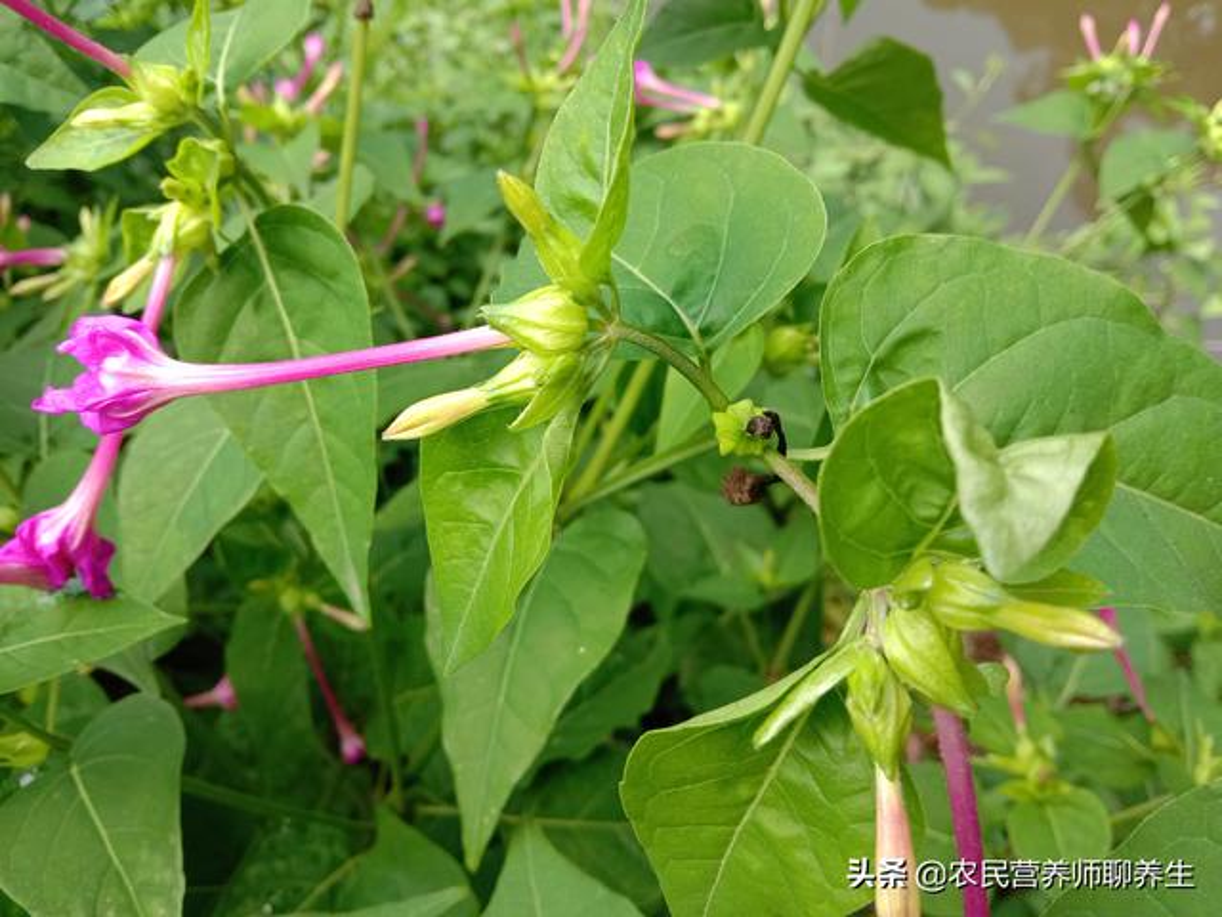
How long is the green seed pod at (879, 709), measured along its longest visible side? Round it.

Approximately 0.01 m.

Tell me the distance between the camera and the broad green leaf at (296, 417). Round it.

Roughly 0.16 m from the viewpoint.

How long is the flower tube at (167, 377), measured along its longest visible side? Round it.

around 0.05 m

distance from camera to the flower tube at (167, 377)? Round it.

Looks like 0.14 m.

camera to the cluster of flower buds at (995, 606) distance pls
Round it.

Roughly 0.12 m from the viewpoint.

